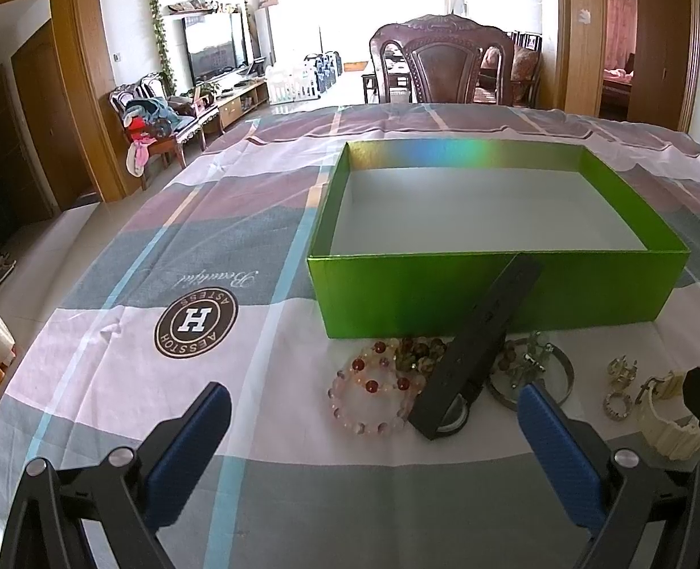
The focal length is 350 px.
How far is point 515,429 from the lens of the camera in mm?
179

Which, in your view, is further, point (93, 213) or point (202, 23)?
point (202, 23)

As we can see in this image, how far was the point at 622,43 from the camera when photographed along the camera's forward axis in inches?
131.12

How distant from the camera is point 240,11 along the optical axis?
156.11 inches

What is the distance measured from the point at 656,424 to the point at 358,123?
0.669m

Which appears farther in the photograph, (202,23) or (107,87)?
(202,23)

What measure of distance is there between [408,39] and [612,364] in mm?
1055

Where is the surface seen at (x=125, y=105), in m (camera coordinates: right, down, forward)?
(-2.014, -1.557, 2.321)

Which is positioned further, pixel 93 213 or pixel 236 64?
pixel 236 64

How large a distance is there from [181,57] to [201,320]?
4319mm

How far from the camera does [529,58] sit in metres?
1.947

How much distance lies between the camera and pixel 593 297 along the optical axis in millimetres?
200

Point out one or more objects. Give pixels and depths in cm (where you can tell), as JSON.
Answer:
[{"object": "black watch", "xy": [478, 345], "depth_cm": 16.3}, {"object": "cream watch", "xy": [669, 419]}, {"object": "empty green box", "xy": [430, 294], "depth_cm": 21.1}, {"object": "metal bangle", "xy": [535, 379]}]

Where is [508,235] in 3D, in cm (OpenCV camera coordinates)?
(15.3, -4.8, 31.3)

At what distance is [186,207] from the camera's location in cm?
45.8

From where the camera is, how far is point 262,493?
0.170 metres

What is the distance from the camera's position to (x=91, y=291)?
339 millimetres

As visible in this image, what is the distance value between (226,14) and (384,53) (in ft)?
15.137
